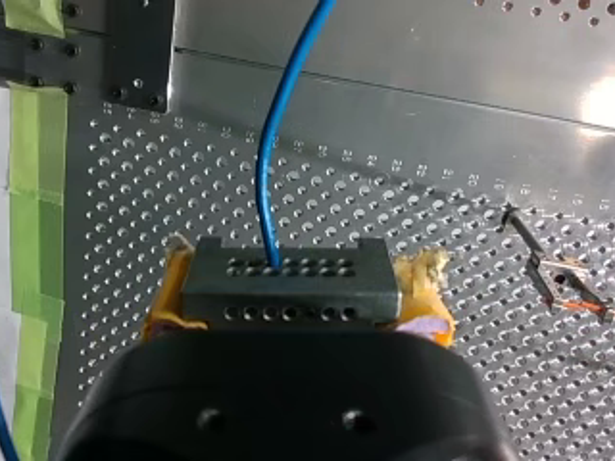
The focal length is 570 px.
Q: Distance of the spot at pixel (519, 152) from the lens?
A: 44.6 cm, roughly.
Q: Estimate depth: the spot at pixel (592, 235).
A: Depth: 46.4 cm.
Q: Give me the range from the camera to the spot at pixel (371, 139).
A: I'd say 45.5 cm.
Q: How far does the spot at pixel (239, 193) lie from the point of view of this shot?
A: That's 48.2 cm.
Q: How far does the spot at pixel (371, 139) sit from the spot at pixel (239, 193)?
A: Approximately 11.8 cm.
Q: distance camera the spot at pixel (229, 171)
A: I'd estimate 47.6 cm.
